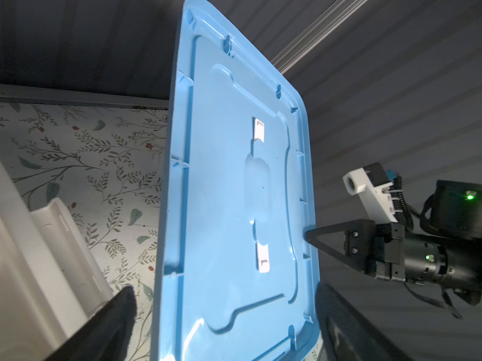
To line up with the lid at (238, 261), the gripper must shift right.
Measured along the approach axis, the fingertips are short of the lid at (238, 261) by 0.076 m.
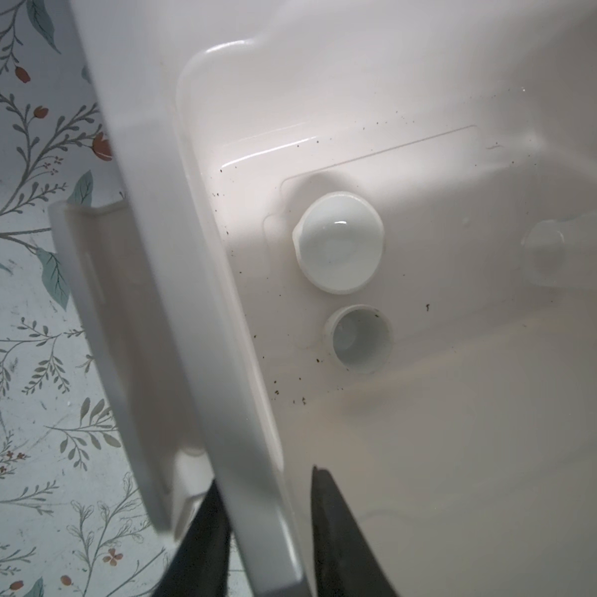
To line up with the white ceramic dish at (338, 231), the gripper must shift right.
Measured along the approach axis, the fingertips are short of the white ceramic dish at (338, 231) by 0.171 m.
